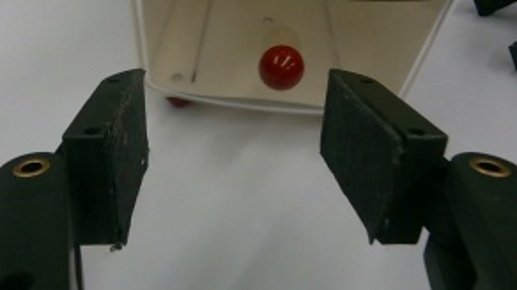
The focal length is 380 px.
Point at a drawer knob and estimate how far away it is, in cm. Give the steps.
Location: (282, 68)
Edges: (259, 67), (303, 67)
Size in the image = 303 − 259 = 44 px
Real size ≈ 1.7 cm
Depth = focal length × real size ÷ size in the image = 380 × 1.7 ÷ 44 = 14.7 cm
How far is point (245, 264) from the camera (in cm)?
15.0
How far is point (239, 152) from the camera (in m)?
0.19
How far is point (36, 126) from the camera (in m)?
0.20
